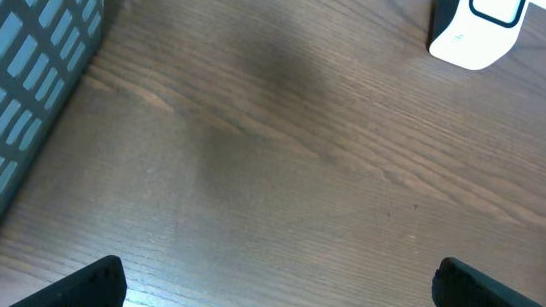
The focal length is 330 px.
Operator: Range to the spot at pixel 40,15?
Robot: 20.2 cm
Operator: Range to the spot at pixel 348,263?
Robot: 34.4 cm
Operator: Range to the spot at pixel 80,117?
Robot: 31.6 cm
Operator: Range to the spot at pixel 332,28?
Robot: 40.2 cm
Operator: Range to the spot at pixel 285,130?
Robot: 36.0 cm
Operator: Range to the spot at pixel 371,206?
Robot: 36.3 cm
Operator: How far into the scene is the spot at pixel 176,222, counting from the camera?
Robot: 31.5 cm
